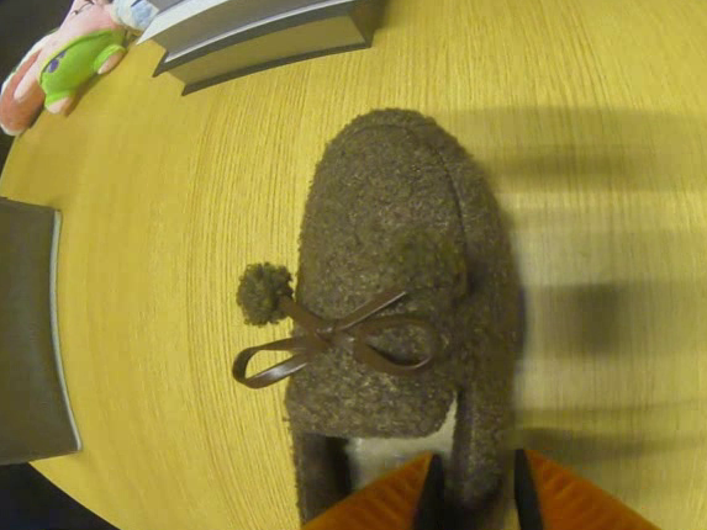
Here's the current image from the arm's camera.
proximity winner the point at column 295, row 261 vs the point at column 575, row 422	the point at column 575, row 422
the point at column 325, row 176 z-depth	15.5 centimetres
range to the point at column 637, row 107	16.5 centimetres
